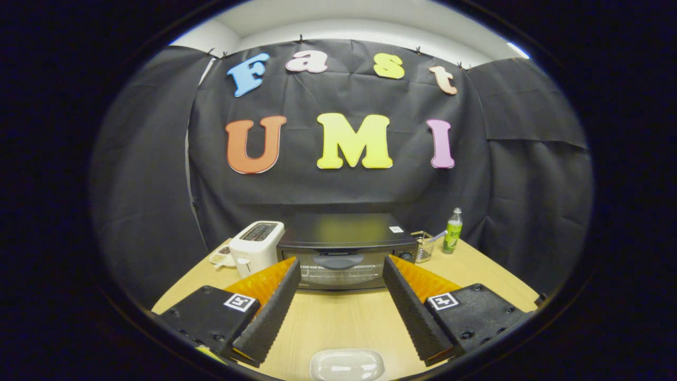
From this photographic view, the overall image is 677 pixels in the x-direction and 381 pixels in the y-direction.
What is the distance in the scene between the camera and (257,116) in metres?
0.69

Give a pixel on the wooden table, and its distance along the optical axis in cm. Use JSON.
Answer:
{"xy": [338, 323], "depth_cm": 29.6}

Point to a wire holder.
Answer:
(423, 246)

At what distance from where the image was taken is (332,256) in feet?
1.13

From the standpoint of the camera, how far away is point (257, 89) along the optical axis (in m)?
0.67

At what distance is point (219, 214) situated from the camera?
720 millimetres

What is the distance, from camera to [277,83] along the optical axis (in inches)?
26.86

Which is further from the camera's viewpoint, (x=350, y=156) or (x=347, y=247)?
(x=350, y=156)

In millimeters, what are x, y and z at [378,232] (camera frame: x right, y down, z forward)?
(89, 98, 417)

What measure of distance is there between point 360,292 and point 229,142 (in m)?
0.90

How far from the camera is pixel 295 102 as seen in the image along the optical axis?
715 mm

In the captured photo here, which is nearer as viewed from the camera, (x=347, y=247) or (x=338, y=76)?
(x=347, y=247)

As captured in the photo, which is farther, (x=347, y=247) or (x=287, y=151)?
(x=287, y=151)

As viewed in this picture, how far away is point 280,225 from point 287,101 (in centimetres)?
67.5

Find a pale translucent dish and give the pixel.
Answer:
[346, 365]

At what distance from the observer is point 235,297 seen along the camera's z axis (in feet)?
0.21

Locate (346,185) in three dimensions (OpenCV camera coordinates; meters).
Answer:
(0.015, -0.060, 0.758)

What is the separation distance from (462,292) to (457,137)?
1.04 meters

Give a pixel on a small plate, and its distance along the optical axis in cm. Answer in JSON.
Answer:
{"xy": [222, 257], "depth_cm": 48.4}

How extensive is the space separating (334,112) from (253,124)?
0.41 meters

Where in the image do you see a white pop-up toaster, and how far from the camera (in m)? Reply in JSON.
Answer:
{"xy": [256, 246], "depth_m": 0.376}

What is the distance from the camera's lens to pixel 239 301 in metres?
0.06

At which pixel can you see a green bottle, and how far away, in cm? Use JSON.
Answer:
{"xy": [453, 230], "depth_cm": 53.3}
